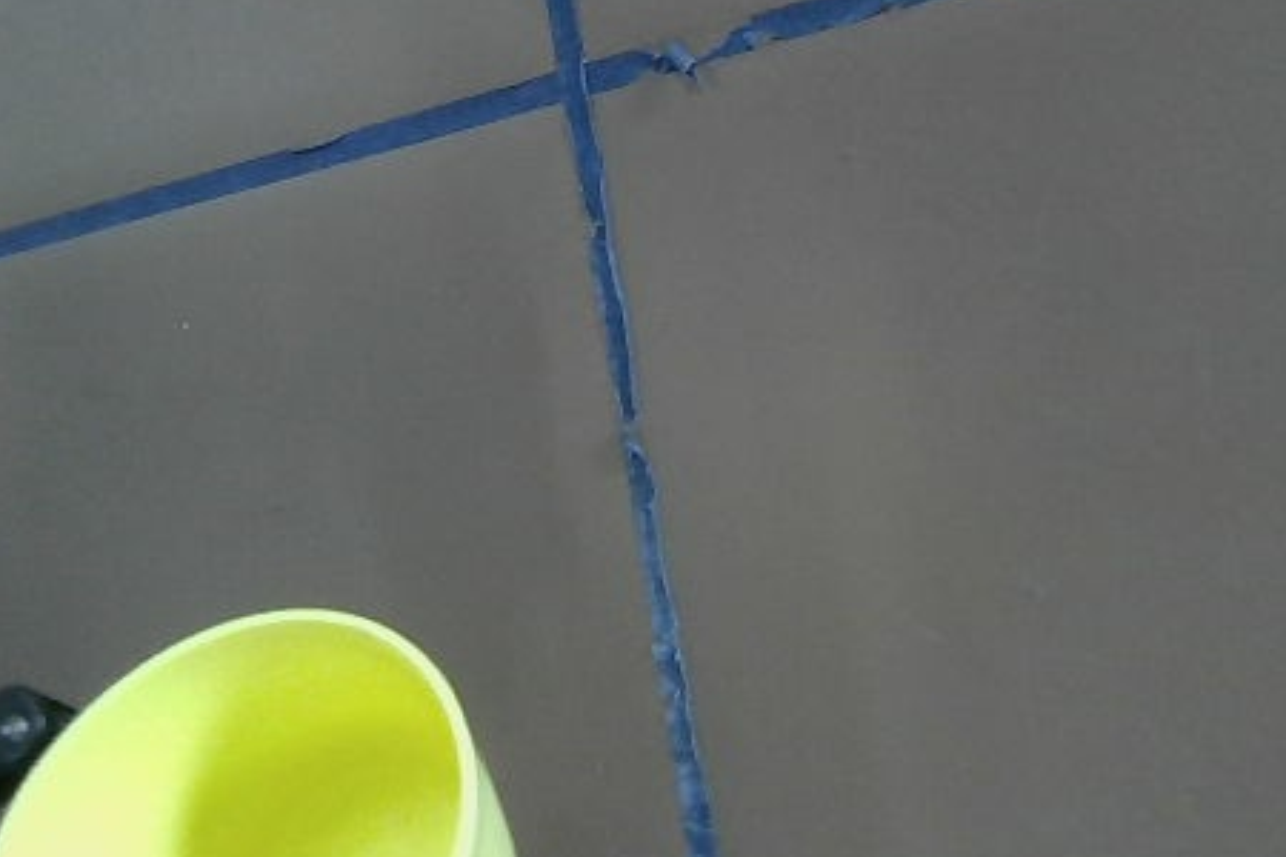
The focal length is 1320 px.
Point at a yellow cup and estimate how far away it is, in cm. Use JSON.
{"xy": [275, 798], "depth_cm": 24.7}
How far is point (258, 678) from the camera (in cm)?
24.1
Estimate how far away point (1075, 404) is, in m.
0.342
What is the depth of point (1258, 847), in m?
0.324
